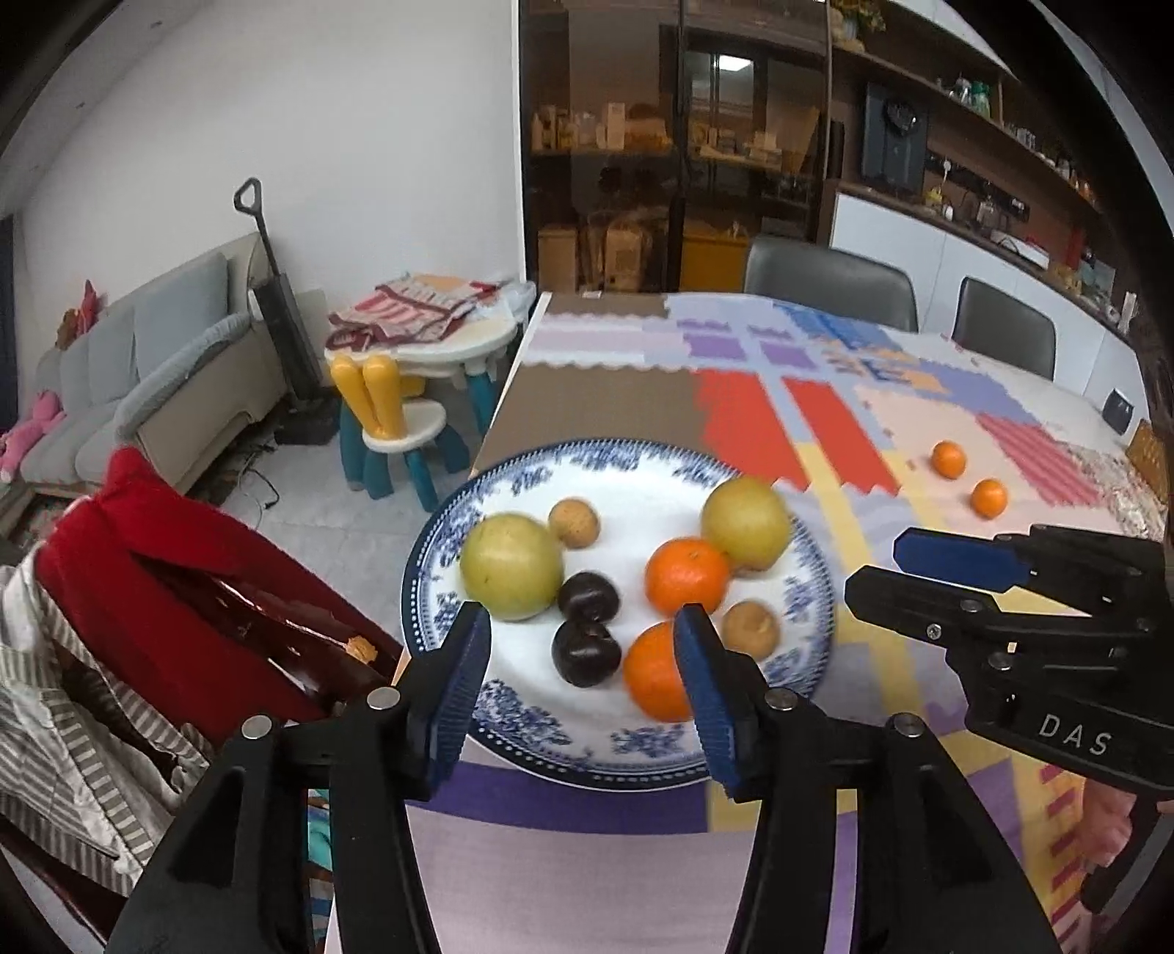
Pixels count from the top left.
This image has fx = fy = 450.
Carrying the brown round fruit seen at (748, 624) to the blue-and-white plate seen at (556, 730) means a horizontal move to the left in the frame.
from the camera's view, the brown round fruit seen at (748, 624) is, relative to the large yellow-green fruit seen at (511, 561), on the right.
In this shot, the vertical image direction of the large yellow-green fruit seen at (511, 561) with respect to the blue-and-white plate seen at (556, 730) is up.
